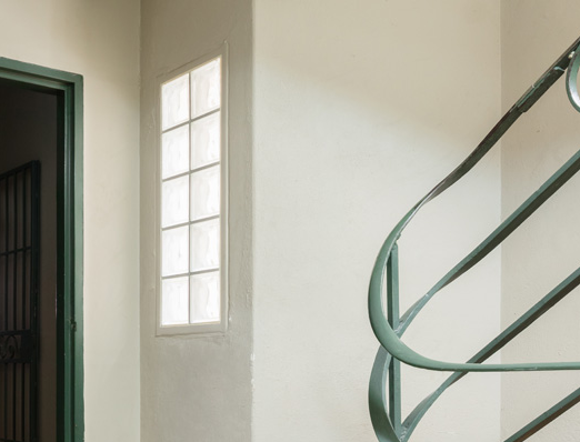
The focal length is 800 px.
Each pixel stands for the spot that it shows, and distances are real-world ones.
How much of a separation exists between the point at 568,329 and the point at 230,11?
6.35 ft

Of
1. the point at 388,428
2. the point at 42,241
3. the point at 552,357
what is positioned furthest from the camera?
the point at 42,241

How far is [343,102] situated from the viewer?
3.44m

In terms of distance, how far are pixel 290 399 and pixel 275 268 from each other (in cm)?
55

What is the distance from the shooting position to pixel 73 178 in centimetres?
374

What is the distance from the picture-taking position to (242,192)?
134 inches

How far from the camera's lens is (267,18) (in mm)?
3467

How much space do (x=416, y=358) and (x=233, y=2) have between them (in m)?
2.40

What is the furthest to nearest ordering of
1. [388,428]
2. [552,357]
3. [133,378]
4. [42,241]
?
[42,241]
[133,378]
[552,357]
[388,428]

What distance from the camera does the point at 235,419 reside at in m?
3.27

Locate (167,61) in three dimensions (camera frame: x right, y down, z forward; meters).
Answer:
(-0.60, -0.77, 3.93)

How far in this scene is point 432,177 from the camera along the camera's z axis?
342 centimetres

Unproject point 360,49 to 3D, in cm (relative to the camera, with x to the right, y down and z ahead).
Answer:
(29, -71, 349)

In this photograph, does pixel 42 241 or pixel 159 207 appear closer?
pixel 159 207

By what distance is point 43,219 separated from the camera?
4.87 meters

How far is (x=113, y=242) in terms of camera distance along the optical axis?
385 centimetres

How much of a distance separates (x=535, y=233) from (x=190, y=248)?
1488mm

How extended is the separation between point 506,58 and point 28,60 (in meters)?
2.12

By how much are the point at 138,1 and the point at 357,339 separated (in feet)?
6.97

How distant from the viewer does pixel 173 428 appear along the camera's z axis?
3.58m

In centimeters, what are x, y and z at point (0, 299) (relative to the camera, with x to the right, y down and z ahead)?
(-200, 54, 532)

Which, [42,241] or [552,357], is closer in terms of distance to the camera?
[552,357]
